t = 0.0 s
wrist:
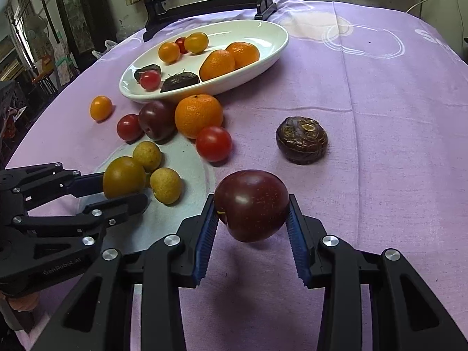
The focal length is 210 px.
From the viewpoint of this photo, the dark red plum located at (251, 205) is 9.6 centimeters away.
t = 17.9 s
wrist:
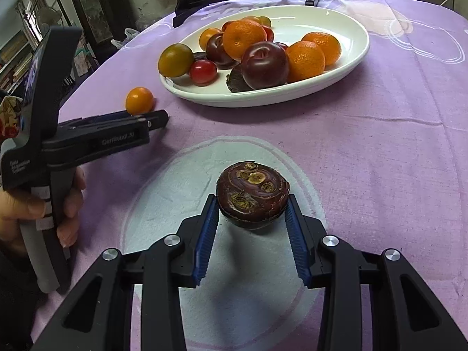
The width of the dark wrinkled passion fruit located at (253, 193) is 3.9 centimeters.
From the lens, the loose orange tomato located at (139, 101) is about 21.9 centimeters away.
